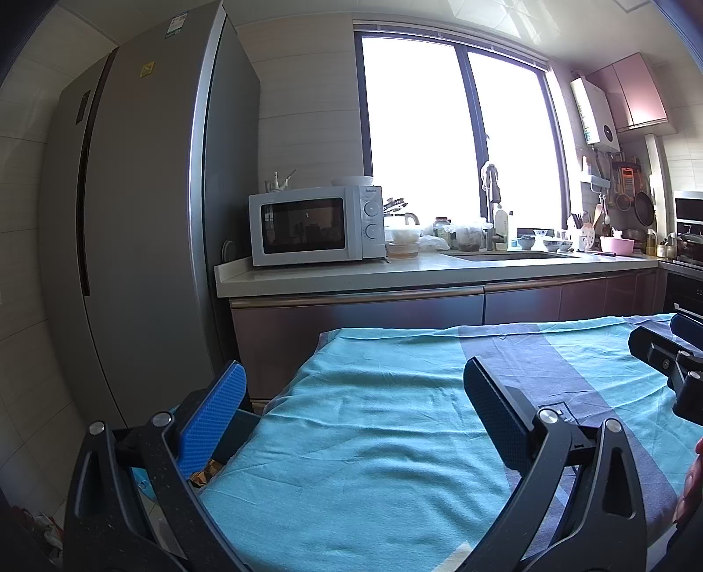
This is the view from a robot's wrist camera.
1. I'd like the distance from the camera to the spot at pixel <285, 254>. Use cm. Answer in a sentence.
The estimated depth of the spot at pixel <285, 254> from the camera is 86cm.
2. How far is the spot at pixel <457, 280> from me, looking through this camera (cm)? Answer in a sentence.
Measured from the camera, the spot at pixel <457, 280> is 70cm away.
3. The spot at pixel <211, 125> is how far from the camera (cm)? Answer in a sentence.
The distance between the lens and the spot at pixel <211, 125> is 60cm.
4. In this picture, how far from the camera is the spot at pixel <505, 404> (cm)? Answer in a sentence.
Seen from the camera, the spot at pixel <505, 404> lies at a depth of 7cm.
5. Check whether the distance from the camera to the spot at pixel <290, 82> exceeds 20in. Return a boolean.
true
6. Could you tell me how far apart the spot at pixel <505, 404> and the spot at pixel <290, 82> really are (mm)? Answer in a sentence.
Going straight from the spot at pixel <505, 404> to the spot at pixel <290, 82> covers 1477mm.
